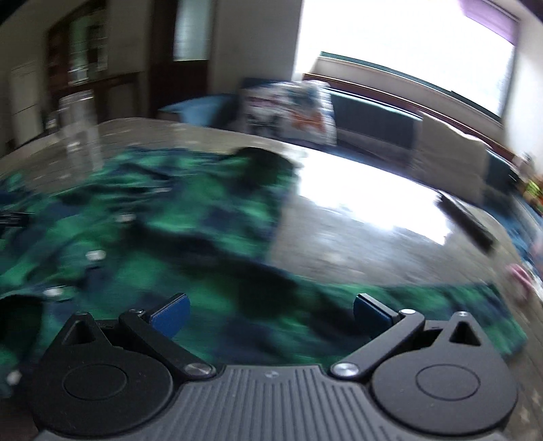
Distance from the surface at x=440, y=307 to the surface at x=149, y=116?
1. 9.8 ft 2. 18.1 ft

1

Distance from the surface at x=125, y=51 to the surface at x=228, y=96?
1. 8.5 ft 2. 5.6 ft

2

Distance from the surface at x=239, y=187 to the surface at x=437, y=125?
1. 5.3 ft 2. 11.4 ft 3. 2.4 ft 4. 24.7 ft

1

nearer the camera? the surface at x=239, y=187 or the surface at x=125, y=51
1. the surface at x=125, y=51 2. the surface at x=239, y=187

2

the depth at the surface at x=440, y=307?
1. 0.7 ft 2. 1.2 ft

1

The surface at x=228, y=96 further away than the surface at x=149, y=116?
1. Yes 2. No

2

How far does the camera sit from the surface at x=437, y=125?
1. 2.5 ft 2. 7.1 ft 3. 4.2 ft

3

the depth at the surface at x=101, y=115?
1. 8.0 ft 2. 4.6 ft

1

